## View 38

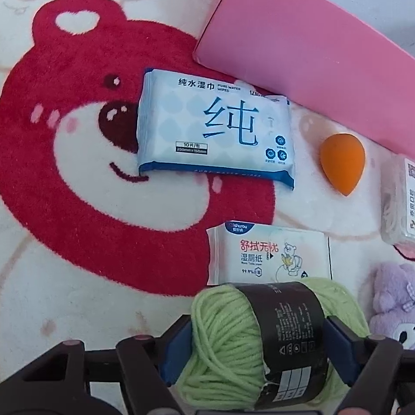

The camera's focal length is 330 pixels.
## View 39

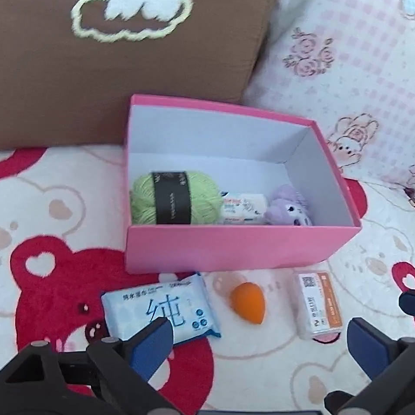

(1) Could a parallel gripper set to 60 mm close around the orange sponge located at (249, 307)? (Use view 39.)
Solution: Yes.
